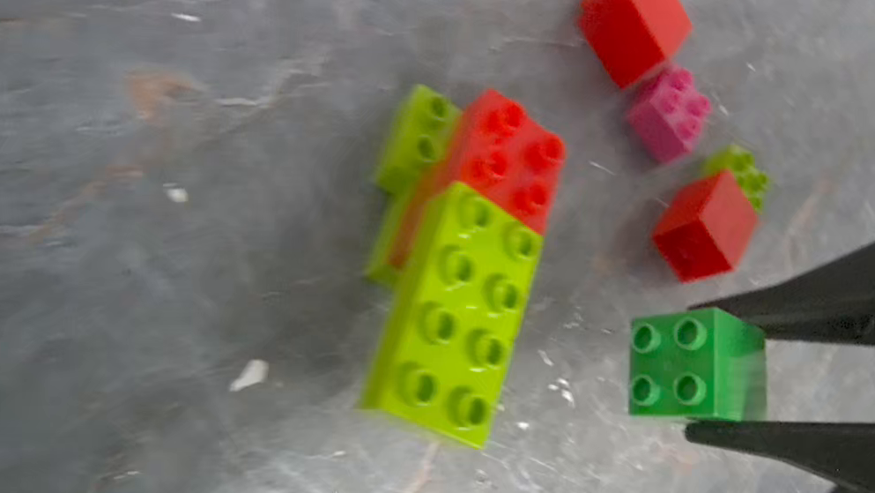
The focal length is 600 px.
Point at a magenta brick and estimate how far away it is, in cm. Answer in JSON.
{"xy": [667, 113], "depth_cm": 29.0}
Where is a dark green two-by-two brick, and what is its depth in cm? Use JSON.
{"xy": [667, 362], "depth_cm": 19.2}
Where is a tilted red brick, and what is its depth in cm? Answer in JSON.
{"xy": [634, 18], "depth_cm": 26.9}
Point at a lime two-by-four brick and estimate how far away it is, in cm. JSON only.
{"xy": [457, 311], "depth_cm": 16.0}
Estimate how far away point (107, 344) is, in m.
0.161
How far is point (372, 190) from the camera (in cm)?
21.3
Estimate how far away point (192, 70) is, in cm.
18.2
